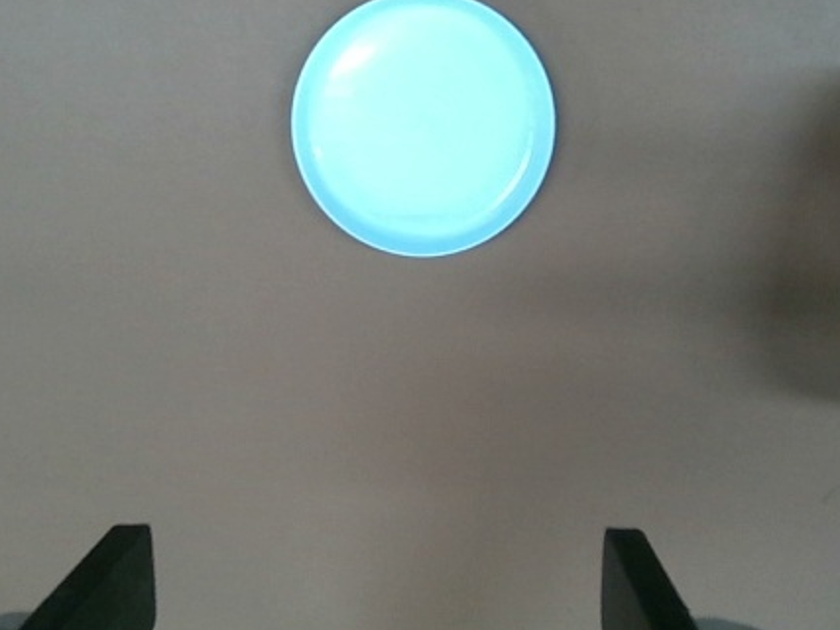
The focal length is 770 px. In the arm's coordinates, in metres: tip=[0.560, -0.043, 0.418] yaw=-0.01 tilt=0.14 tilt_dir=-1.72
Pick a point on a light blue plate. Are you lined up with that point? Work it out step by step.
Light blue plate: pixel (425, 101)
Where the gripper would land: (421, 242)
Offset right in the picture ≈ 0.005 m
Offset up in the picture ≈ 0.101 m
Picture right, in the arm's axes = (cos(yaw), sin(yaw)) = (cos(-0.01), sin(-0.01)) = (1.000, -0.010)
Picture up, in the arm's axes = (-sin(yaw), cos(yaw)) = (0.010, 1.000)
Move = offset right × picture right + offset up × picture up = 0.005 × (1.000, -0.010) + 0.101 × (0.010, 1.000) = (0.006, 0.101) m
Goal = tip + move = (0.560, -0.043) + (0.006, 0.101) = (0.566, 0.058) m
Length of the move = √(0.006² + 0.101²) = 0.101 m
Lined up (within 0.02 m)? 0.101 ≥ 0.02, so no
